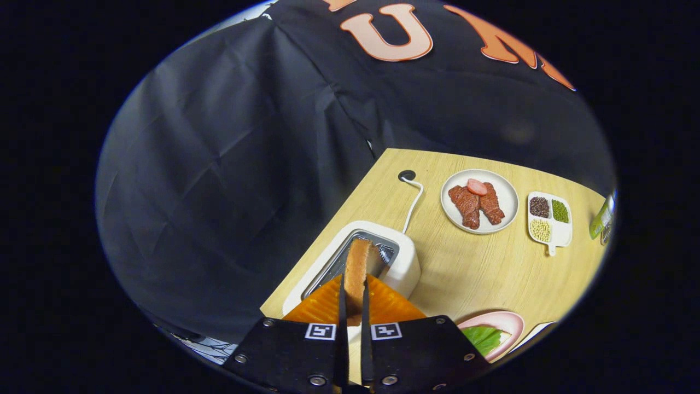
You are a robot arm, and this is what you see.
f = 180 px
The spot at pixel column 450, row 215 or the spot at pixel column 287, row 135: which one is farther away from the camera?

The spot at pixel column 287, row 135.

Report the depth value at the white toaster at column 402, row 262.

Roughly 7.7 inches.

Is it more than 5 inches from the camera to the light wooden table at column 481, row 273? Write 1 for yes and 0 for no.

1

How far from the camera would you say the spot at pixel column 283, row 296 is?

Roughly 16.3 inches.

